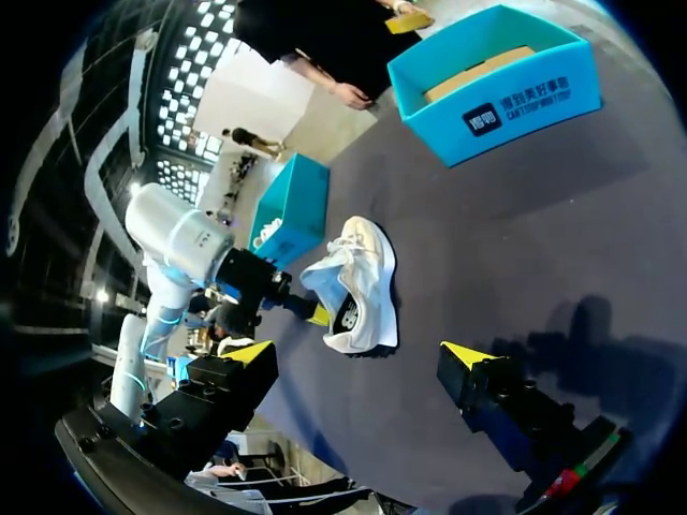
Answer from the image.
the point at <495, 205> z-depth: 11.8 in
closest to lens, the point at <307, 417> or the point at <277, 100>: The point at <307, 417>
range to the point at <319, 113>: 148.8 in
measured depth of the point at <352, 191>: 24.0 in
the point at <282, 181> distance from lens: 31.8 in
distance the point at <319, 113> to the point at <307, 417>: 189.6 in
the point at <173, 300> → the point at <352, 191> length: 20.2 in
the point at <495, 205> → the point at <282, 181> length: 29.7 in
